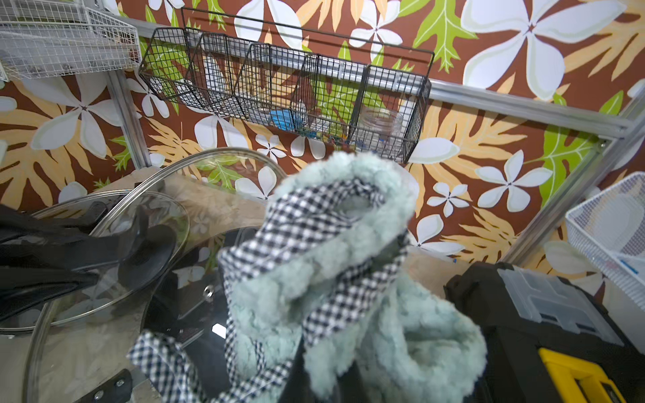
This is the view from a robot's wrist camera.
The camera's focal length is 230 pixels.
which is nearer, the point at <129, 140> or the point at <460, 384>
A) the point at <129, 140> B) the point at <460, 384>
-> B
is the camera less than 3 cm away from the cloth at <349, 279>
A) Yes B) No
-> B
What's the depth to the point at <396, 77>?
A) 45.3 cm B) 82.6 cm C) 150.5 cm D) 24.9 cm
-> A
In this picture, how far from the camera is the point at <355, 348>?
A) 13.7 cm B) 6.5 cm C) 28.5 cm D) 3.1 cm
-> B
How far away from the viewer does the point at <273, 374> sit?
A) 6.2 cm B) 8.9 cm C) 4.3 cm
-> B
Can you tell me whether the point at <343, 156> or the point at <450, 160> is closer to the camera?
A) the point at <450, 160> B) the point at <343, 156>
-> B
